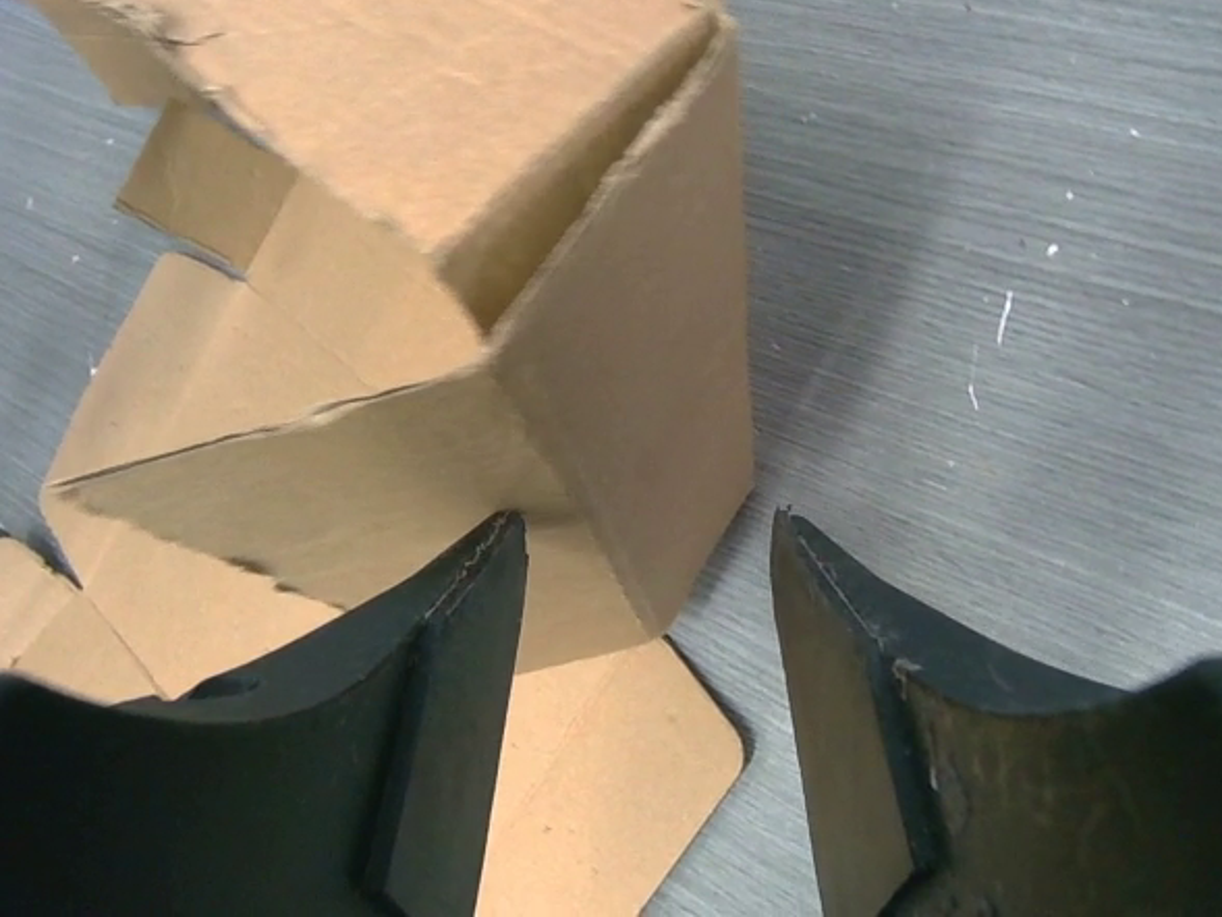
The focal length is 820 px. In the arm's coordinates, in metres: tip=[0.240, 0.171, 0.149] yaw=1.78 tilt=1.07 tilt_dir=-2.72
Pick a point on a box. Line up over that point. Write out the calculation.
Box: pixel (440, 160)
Spot straight below the gripper: (794, 538)
Error right in the image ≈ -0.008 m
Error up in the image ≈ 0.048 m
Image right, in the arm's axes = (cos(yaw), sin(yaw)) = (cos(1.78), sin(1.78)) = (-0.208, 0.978)
Image up, in the arm's axes = (-sin(yaw), cos(yaw)) = (-0.978, -0.208)
Move = error right · image right + error up · image up = -0.008 · (-0.208, 0.978) + 0.048 · (-0.978, -0.208) = (-0.045, -0.018) m
Target = tip + move = (0.240, 0.171) + (-0.045, -0.018) = (0.195, 0.153) m
Length of the move = √((-0.045)² + (-0.018)²) = 0.048 m
Lined up before moving (within 0.02 m)? 0.048 ≥ 0.02, so no
